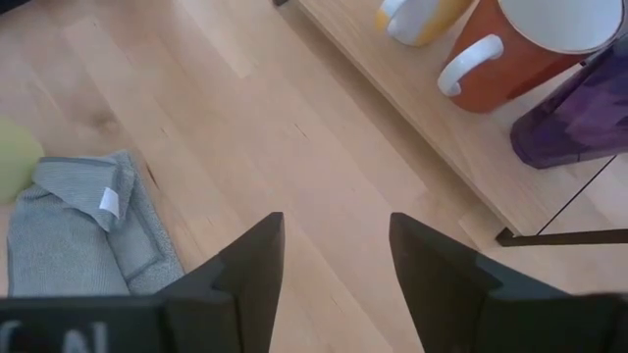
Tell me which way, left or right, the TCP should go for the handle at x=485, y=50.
right
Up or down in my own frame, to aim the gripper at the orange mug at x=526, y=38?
up
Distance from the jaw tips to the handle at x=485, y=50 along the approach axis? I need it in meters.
0.157 m
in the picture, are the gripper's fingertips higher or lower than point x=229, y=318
higher
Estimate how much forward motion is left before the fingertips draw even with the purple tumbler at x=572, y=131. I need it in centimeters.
16.3 cm
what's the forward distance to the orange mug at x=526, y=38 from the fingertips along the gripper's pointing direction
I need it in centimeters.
14.5 cm
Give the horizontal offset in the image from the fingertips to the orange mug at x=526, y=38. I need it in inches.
right: 5.5 in
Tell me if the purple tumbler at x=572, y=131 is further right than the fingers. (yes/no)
yes
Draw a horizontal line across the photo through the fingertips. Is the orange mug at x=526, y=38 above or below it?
above
